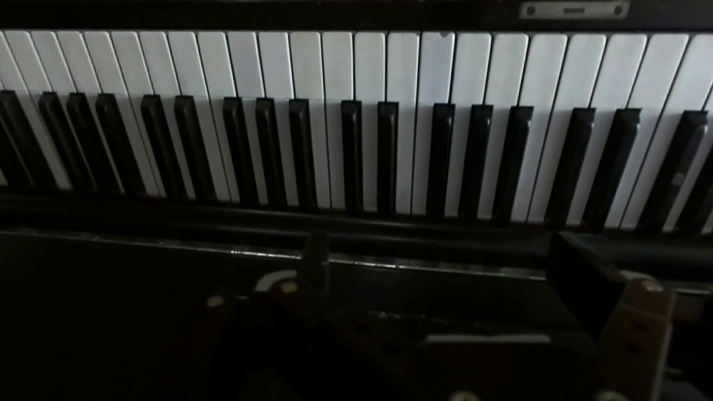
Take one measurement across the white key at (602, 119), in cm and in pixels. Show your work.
Real size ≈ 14.3 cm
Endpoints: (570, 225), (629, 34)
Size in pixels = √((629 − 570)² + (225 − 34)²) = 200 px
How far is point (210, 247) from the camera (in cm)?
35.4
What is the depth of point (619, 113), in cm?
28.1
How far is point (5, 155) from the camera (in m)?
0.381
